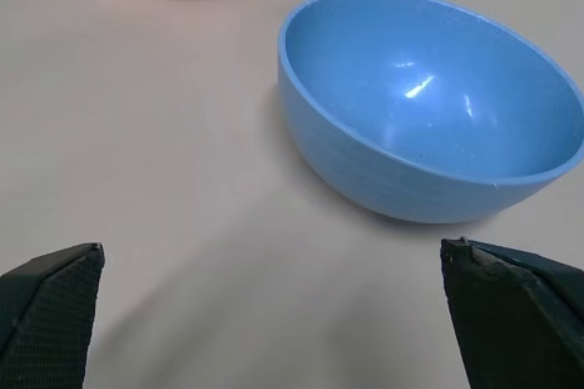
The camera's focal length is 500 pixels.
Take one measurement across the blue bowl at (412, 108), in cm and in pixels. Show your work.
Actual size ≈ 11.3 cm
Edge pixels: (278, 63), (579, 164)
Apparent size = √((579 − 278)² + (164 − 63)²) = 317 px
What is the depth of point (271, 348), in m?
0.167
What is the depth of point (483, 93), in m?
0.243
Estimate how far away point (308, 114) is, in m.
0.179
